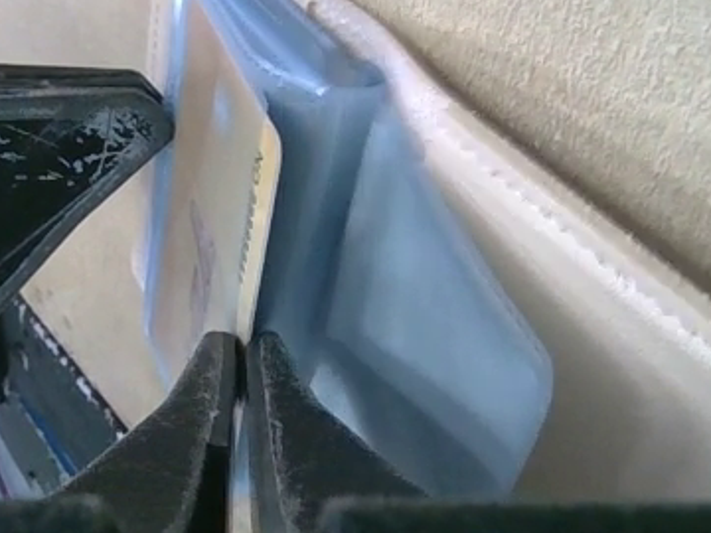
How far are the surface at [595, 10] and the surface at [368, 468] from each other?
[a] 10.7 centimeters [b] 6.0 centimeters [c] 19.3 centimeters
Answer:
[b]
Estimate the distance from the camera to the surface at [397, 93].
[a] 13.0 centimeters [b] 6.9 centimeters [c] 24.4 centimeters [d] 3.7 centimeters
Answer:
[a]
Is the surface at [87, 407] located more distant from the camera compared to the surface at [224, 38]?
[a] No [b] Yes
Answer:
[b]
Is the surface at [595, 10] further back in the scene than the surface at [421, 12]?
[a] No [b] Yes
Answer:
[a]
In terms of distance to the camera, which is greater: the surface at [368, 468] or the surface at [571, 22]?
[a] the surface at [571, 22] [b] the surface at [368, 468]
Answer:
[a]
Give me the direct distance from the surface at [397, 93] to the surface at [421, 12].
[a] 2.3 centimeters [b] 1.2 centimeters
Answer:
[b]
